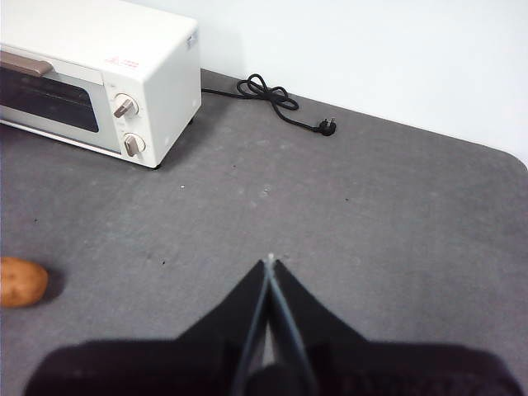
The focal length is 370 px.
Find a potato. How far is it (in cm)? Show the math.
Location: (25, 280)
Edges: (23, 260), (23, 305)
Size in the image = 305 − 260 = 45 px
Real size ≈ 5.7 cm
Depth = focal length × real size ÷ size in the image = 370 × 5.7 ÷ 45 = 46.9 cm
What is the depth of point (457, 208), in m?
0.72
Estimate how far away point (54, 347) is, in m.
0.47
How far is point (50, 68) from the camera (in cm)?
53.5
